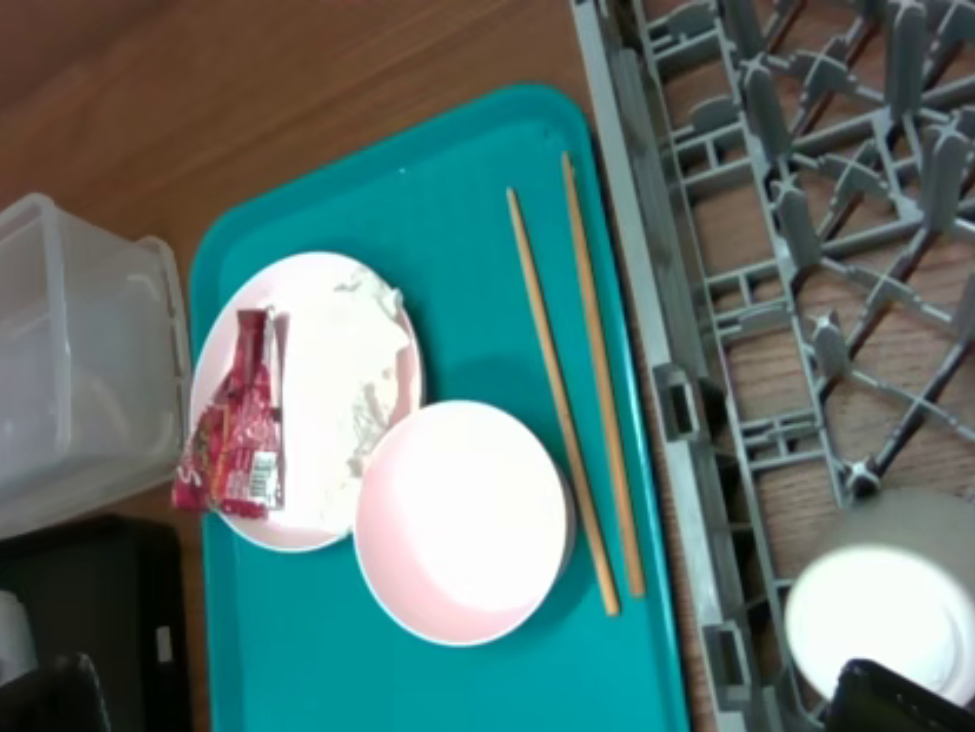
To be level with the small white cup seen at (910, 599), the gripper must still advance 112 mm.
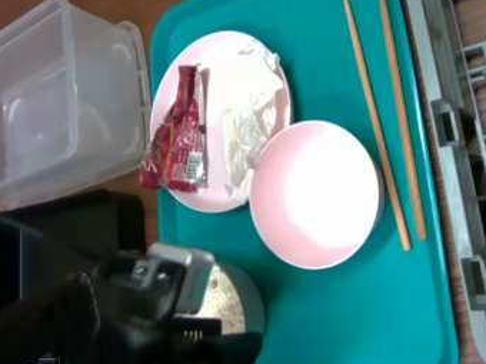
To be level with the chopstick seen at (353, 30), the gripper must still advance 350 mm.
